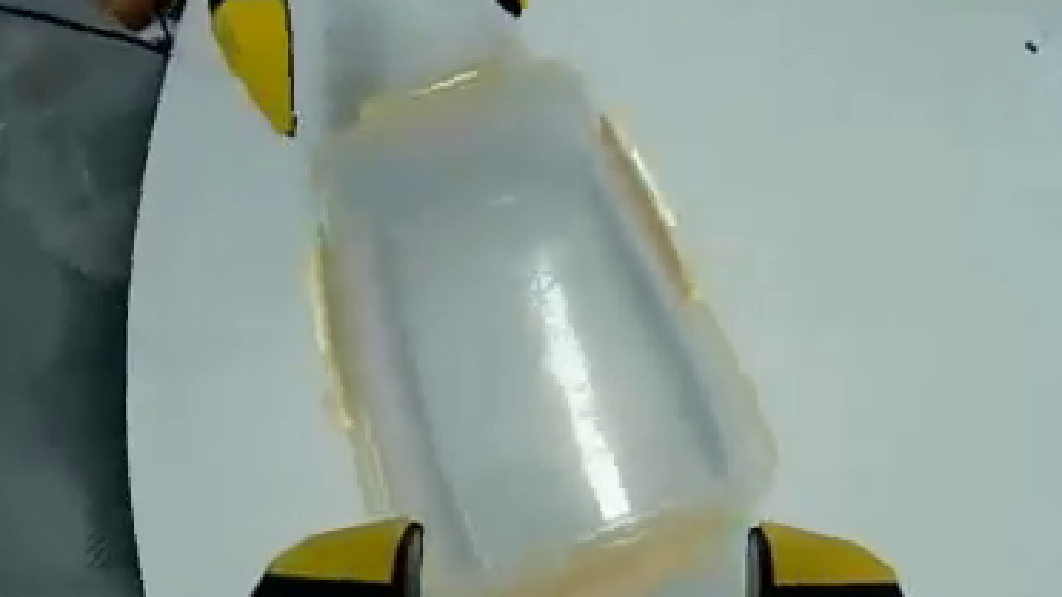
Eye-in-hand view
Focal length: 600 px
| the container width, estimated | 16 centimetres |
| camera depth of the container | 23 centimetres |
